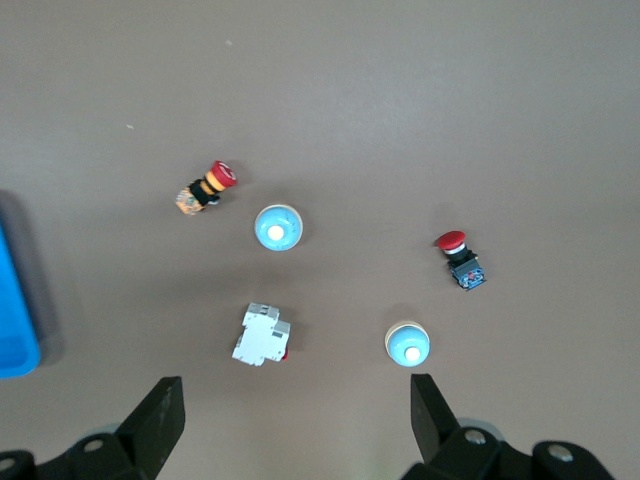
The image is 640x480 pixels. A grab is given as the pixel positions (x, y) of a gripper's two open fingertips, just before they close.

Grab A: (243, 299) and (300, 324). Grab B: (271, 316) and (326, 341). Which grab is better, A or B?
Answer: A

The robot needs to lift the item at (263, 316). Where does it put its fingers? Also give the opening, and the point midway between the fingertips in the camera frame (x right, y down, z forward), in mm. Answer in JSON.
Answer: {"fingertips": [[238, 325], [294, 340]], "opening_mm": 84, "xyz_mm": [-81, 132, 559]}

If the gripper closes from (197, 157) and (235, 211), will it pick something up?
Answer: Yes

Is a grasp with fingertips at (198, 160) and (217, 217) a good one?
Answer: Yes

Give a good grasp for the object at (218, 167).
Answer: [[194, 172], [224, 207]]

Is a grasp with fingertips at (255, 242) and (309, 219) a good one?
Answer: Yes

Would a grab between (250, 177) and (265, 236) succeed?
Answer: No

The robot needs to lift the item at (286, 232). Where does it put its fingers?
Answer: [[252, 212], [306, 240]]

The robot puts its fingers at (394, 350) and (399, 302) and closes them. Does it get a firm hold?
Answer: No

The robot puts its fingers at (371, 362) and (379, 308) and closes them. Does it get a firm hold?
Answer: No

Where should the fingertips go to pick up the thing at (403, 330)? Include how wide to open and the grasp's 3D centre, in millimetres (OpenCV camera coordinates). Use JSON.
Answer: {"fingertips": [[381, 351], [432, 330]], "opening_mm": 80, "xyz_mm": [123, 145, 563]}

